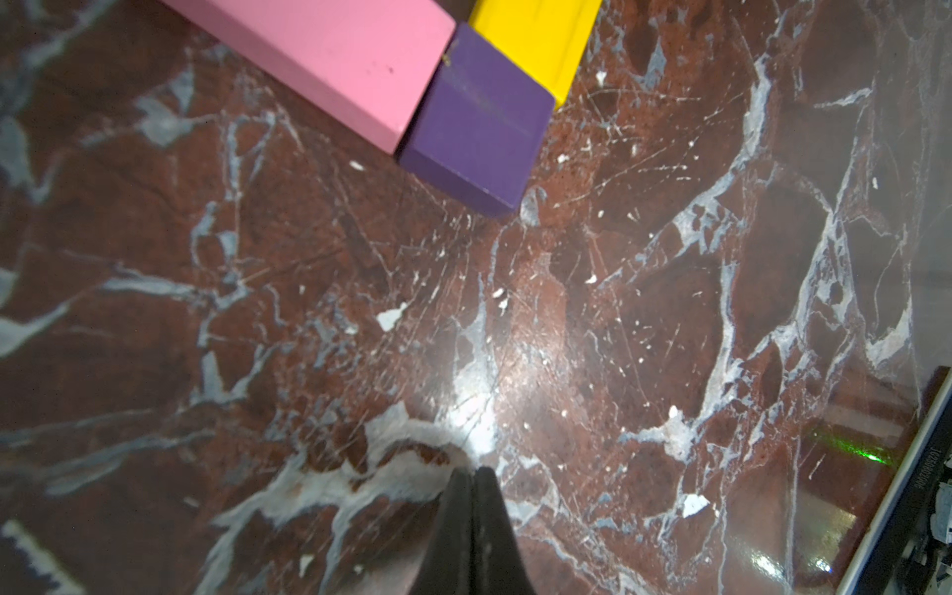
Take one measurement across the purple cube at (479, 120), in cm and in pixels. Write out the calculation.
Real size ≈ 3.0 cm
Edges: (425, 95), (539, 148)
Size in the image = sqrt((539 - 425)^2 + (148 - 95)^2) = 126 px
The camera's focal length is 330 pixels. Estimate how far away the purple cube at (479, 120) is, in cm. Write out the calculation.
Depth = focal length * real size / size in the image = 330 * 3.0 / 126 = 7.9 cm
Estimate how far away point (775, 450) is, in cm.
16.5
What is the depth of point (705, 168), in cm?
13.2
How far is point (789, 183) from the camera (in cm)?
15.6
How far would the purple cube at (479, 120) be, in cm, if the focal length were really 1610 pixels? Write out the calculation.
Depth = focal length * real size / size in the image = 1610 * 3.0 / 126 = 38.3 cm
